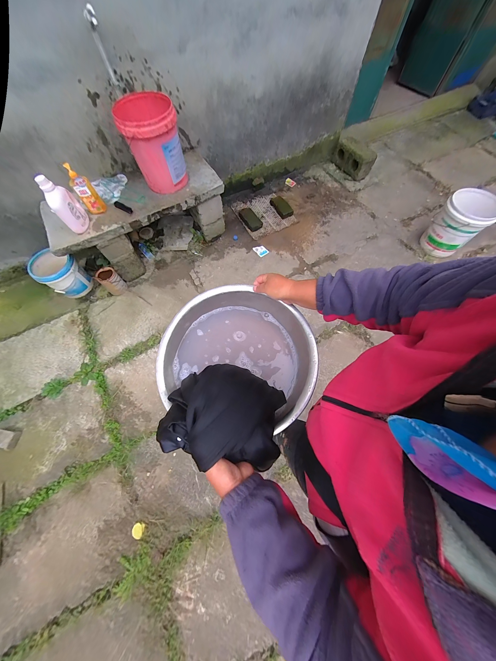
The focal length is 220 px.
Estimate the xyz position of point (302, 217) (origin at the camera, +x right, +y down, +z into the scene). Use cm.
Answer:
(48.0, -98.8, 190.1)

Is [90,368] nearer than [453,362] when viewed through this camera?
No

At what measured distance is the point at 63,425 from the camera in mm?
1294

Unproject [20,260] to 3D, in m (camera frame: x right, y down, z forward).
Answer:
(-1.752, -0.541, 1.667)

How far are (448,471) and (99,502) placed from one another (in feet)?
5.225

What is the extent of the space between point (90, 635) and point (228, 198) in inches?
110.36

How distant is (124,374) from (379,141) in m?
2.933

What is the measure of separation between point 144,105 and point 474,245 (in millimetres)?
2465

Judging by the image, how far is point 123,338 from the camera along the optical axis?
59.04 inches

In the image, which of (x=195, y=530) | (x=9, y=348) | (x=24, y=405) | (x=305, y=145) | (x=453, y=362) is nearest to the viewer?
(x=453, y=362)

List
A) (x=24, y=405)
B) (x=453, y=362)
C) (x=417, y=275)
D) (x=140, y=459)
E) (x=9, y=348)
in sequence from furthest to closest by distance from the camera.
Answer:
1. (x=9, y=348)
2. (x=24, y=405)
3. (x=140, y=459)
4. (x=417, y=275)
5. (x=453, y=362)

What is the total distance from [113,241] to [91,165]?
21.26 inches

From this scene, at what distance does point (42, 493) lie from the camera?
115.5 centimetres

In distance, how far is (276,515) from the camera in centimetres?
29.6

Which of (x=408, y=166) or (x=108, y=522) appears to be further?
(x=408, y=166)

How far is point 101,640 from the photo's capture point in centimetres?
95.2

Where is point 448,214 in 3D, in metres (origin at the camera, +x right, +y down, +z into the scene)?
(1.355, -0.782, 1.466)

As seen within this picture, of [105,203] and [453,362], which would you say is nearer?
[453,362]

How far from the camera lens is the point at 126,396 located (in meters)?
1.350

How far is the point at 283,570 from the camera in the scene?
263 millimetres

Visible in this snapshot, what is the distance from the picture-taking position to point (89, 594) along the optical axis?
99.3 centimetres

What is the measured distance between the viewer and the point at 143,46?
1.103m

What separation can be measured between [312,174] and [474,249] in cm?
149.0
